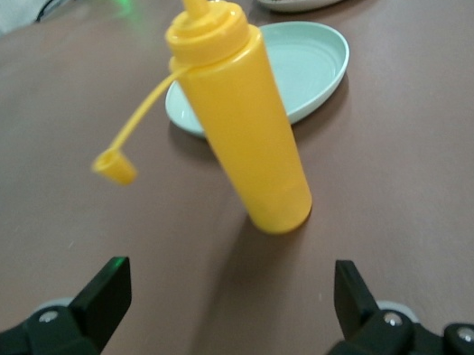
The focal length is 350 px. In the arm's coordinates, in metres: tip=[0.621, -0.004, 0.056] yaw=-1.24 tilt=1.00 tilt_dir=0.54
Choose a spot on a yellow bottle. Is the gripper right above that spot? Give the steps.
Yellow bottle: pixel (229, 88)
Spot straight below the gripper: (271, 316)
Gap right in the image ≈ 0.019 m (as if seen from straight overhead; perspective puts the point's pixel left of the landing spot)
Gap up in the image ≈ 0.052 m
Image right, in the arm's axes = (cos(yaw), sin(yaw)) = (cos(-1.24), sin(-1.24)) = (0.325, -0.946)
Image up, in the arm's axes = (-sin(yaw), cos(yaw)) = (0.946, 0.325)
Move = gap right * image right + gap up * image up = 0.019 * (0.325, -0.946) + 0.052 * (0.946, 0.325) = (0.055, -0.001) m
Target = tip + move = (0.621, -0.004) + (0.055, -0.001) = (0.676, -0.005) m
Length of the move = sqrt(0.055^2 + (-0.001)^2) = 0.055 m
Lined up (within 0.02 m)? 0.055 >= 0.02, so no
